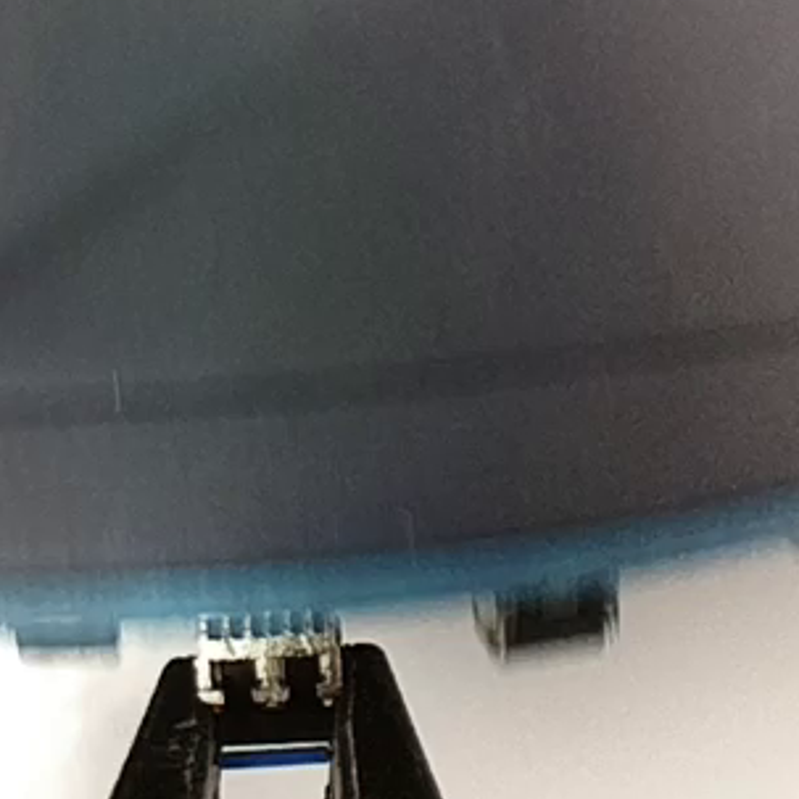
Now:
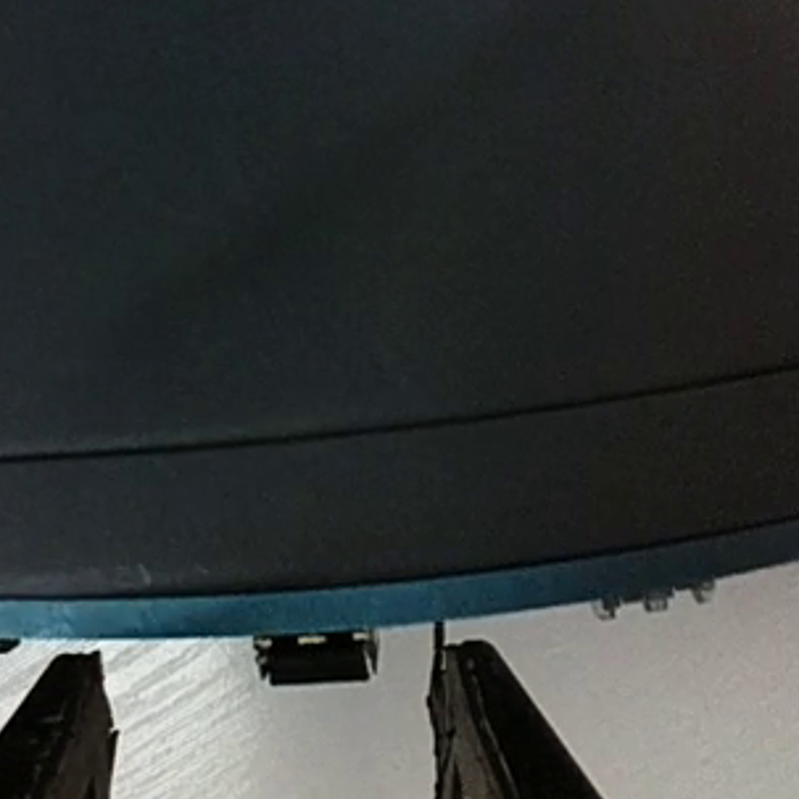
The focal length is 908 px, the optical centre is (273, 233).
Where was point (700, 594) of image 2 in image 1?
out of view
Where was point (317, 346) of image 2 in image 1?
[603, 256]
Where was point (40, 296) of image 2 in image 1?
[273, 187]
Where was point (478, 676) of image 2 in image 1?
on the gripper
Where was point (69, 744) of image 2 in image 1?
on the gripper
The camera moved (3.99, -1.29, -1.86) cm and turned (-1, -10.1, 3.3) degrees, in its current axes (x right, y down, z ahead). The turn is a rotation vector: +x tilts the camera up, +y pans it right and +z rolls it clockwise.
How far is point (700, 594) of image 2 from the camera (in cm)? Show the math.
Same point in image 1: out of view, so can't triangulate
Estimated depth ≈ 11.8 cm
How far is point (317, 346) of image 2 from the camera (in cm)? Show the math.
Same point in image 1: (603, 256)
Lens distortion: too large to triangulate
Estimated depth ≈ 9.3 cm
